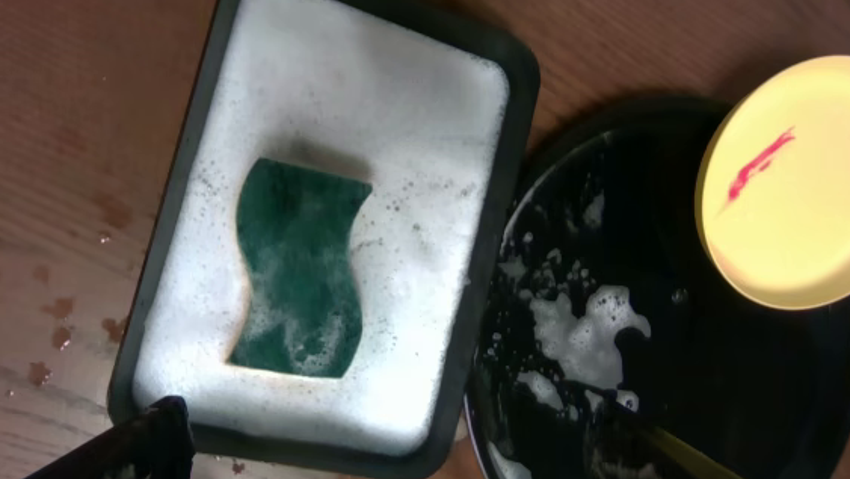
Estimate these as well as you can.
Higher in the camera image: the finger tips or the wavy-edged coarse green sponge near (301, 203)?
the wavy-edged coarse green sponge near (301, 203)
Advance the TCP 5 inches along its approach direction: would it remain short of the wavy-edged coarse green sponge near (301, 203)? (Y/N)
Y
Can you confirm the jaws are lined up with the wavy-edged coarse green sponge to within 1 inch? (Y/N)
N
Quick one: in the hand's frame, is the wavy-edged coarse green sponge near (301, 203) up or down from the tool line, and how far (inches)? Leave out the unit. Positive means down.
1.0
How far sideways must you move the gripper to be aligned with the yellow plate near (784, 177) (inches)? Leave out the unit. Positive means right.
11.9
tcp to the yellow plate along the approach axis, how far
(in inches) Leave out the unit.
11.3
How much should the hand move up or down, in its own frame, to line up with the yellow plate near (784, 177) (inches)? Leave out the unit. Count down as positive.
1.6
